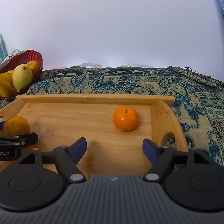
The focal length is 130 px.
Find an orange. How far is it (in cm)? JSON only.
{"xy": [16, 125], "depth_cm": 16.1}
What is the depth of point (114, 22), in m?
0.39
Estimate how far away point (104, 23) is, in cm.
39.8
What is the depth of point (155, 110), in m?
0.21
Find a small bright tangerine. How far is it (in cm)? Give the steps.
Location: (125, 118)
Opposite edges: (113, 115), (138, 122)
Span in pixels = √((138 − 113)² + (122 − 115)²) = 26 px
True span ≈ 3.8 cm
Depth = focal length × true span ÷ span in pixels = 130 × 3.8 ÷ 26 = 19.0 cm
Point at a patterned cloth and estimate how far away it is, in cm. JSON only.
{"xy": [203, 109], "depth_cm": 22.4}
